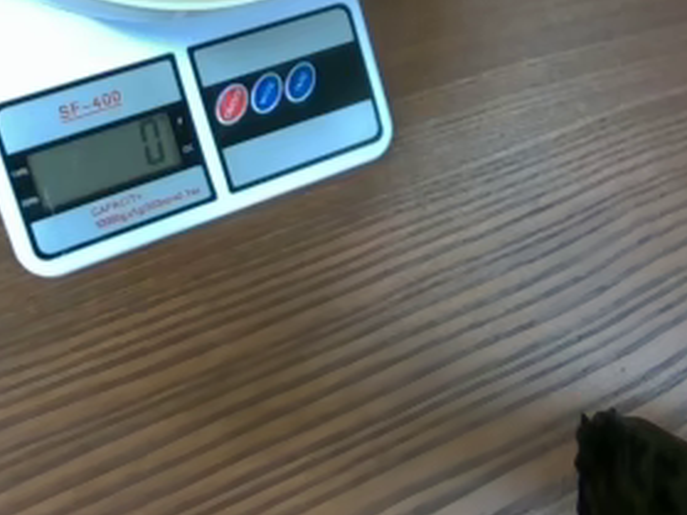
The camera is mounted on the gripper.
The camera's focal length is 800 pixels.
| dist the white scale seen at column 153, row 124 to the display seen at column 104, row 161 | 2.2 cm |
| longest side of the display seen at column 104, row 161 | 5.2 cm |
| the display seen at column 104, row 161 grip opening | 2.1 cm |
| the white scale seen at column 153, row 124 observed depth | 28.7 cm |
